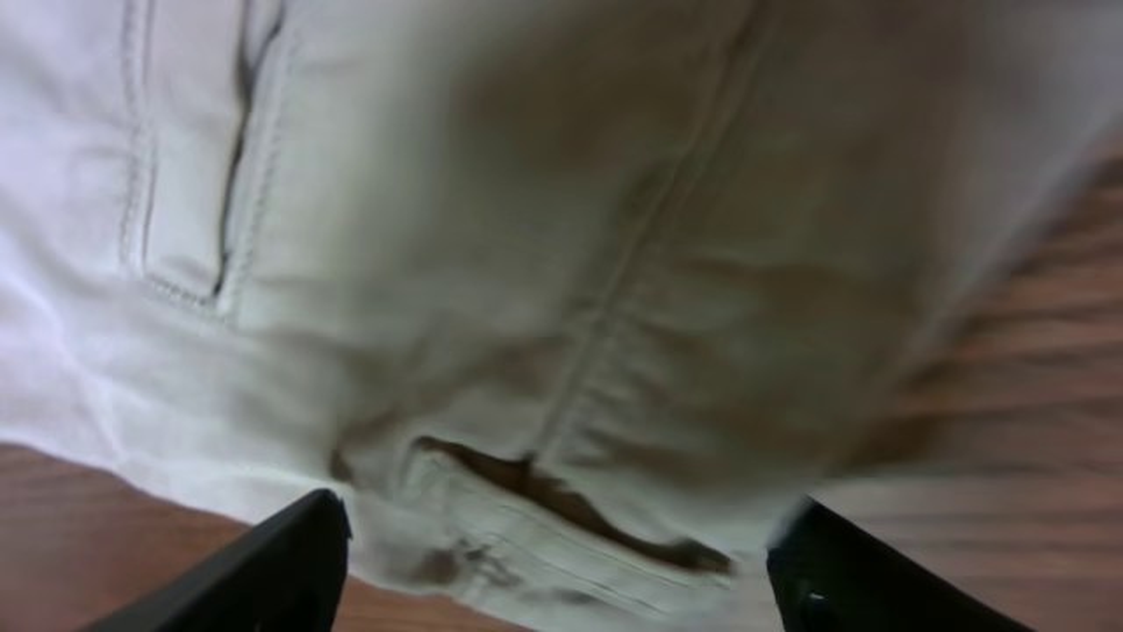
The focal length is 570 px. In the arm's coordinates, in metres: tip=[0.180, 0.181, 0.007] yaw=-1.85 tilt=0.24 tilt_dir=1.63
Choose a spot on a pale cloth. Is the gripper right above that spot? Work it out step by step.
Pale cloth: at (500, 264)
Where the gripper would land: (574, 459)
Error right in the picture ≈ -0.014 m
Error up in the picture ≈ 0.037 m
Picture right, in the arm's axes = (cos(yaw), sin(yaw)) = (cos(-1.85), sin(-1.85)) = (-0.276, -0.961)
Picture up, in the arm's axes = (-sin(yaw), cos(yaw)) = (0.961, -0.276)
Move = error right × picture right + error up × picture up = -0.014 × (-0.276, -0.961) + 0.037 × (0.961, -0.276) = (0.039, 0.003) m
Goal = tip + move = (0.180, 0.181) + (0.039, 0.003) = (0.219, 0.184) m
Distance to move = √(0.039² + 0.003²) = 0.039 m
Lined up (within 0.02 m)? 0.039 ≥ 0.02, so no
